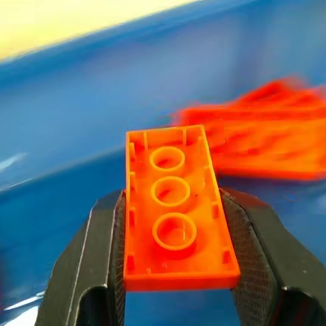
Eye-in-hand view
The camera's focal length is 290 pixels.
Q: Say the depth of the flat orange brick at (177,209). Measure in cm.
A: 8.9 centimetres.
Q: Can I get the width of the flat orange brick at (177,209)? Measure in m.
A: The flat orange brick at (177,209): about 0.028 metres.
